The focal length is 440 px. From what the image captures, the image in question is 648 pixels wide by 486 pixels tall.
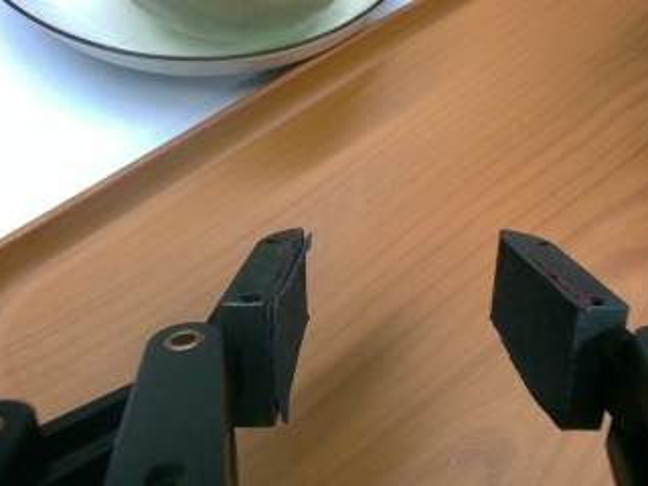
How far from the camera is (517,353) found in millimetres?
90

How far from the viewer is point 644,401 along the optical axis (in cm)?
5.7

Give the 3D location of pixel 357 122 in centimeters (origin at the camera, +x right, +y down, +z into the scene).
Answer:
(1.4, -4.8, 17.4)

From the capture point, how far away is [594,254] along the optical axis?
0.506ft

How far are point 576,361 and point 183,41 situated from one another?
0.589 ft

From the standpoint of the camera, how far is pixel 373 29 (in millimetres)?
180

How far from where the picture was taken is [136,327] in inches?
5.62

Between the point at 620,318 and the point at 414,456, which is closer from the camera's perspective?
the point at 620,318

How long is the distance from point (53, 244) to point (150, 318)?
4.1 centimetres

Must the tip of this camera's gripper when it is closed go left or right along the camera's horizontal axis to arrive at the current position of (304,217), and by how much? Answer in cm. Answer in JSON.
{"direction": "left", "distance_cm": 2.5}

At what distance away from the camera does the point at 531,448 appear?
12.9 centimetres

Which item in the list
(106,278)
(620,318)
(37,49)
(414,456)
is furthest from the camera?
(37,49)

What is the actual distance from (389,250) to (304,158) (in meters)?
0.05

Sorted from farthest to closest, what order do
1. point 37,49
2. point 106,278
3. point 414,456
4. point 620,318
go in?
1. point 37,49
2. point 106,278
3. point 414,456
4. point 620,318

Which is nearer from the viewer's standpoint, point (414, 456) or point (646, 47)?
point (414, 456)

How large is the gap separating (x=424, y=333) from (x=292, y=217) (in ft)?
0.20

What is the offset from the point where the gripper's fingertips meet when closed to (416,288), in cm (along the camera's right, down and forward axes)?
(1.3, 0.8, 3.6)

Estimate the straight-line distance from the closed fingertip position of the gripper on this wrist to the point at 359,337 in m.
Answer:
0.04

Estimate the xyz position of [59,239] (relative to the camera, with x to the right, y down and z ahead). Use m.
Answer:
(-0.086, -0.001, 0.150)

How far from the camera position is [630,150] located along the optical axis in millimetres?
172

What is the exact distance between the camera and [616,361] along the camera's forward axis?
6.7 centimetres

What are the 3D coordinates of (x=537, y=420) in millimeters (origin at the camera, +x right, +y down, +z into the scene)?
(67, 56, 132)

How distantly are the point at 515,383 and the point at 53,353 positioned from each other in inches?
5.66

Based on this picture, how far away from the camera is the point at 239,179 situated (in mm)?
163

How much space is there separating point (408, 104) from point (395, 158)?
0.03 metres

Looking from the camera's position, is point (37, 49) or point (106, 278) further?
point (37, 49)

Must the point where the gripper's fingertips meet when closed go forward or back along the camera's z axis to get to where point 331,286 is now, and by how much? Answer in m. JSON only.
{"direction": "forward", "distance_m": 0.036}
